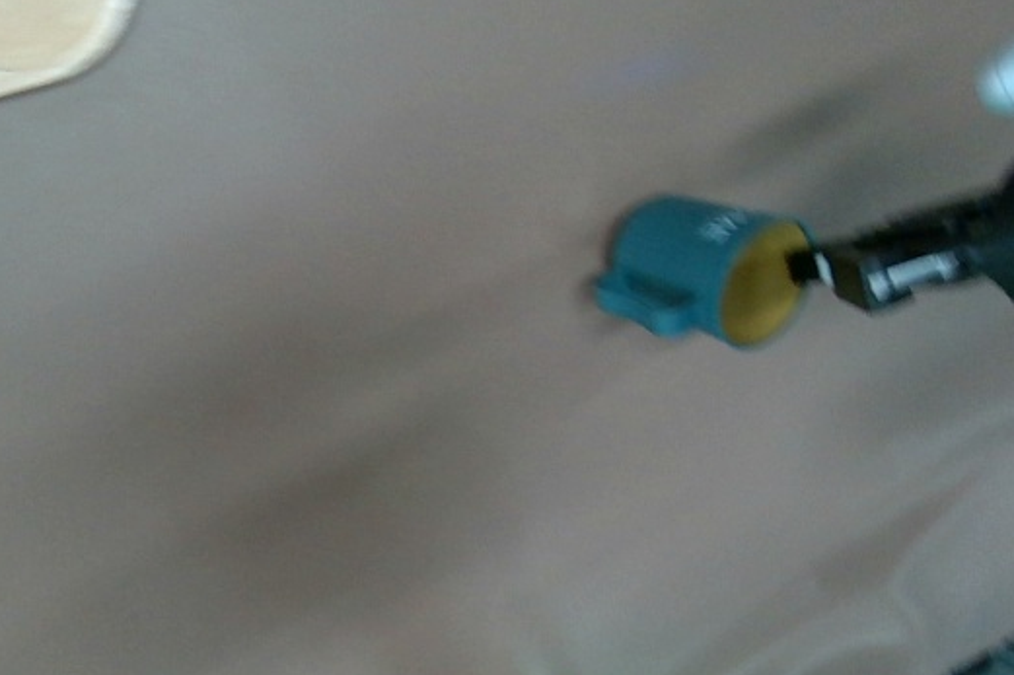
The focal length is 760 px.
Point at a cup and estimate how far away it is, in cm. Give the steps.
Position in the image: (695, 265)
Endpoints: (612, 254), (802, 292)
Size in the image = √((802 − 612)² + (292 − 254)²) = 194 px
True size ≈ 11.8 cm
Distance = focal length × true size / size in the image = 760 × 11.8 / 194 = 46.2 cm
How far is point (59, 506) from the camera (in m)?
0.481
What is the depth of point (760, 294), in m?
0.452
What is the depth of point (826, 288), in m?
0.573
